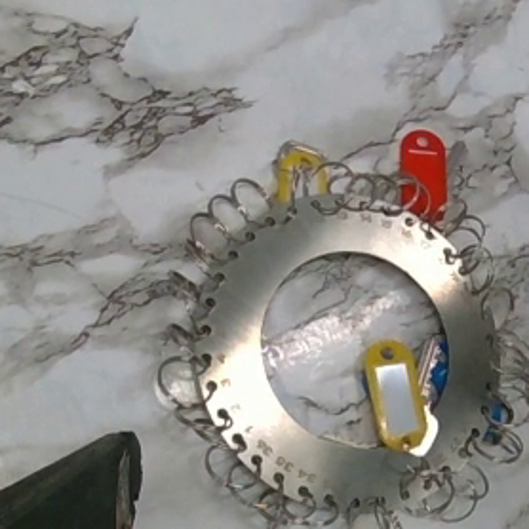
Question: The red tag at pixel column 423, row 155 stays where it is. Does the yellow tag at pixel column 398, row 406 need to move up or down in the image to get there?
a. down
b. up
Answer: b

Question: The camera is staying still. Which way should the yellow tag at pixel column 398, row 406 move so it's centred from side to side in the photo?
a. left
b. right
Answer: a

